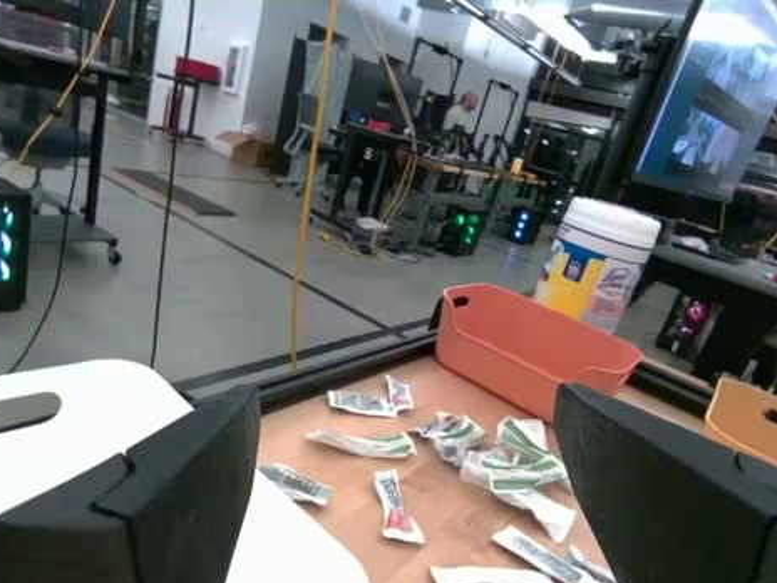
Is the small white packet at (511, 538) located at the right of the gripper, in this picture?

Yep.

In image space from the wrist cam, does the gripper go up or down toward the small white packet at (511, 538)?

Down.

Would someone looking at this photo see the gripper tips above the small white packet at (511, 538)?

Yep.

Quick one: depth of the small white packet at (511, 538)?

34.9 cm.

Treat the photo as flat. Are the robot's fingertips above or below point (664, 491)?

Above.

